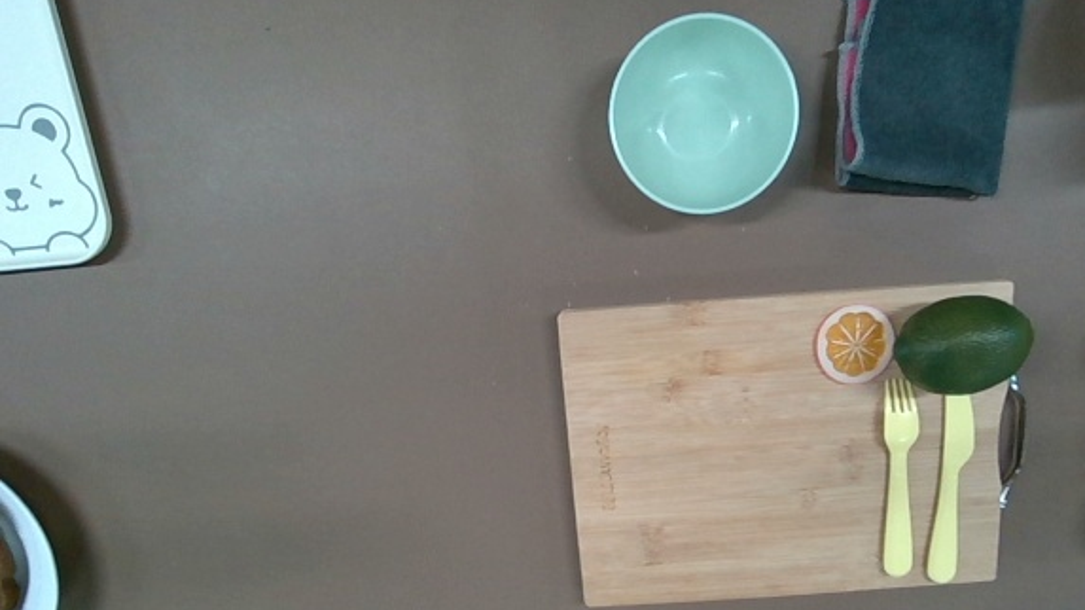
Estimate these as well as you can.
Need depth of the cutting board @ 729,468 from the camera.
about 56.0cm
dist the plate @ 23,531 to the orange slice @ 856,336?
about 65.5cm
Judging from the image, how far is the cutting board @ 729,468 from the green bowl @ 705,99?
about 26.5cm
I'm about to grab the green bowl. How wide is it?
about 11.9cm
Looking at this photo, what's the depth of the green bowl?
about 49.3cm
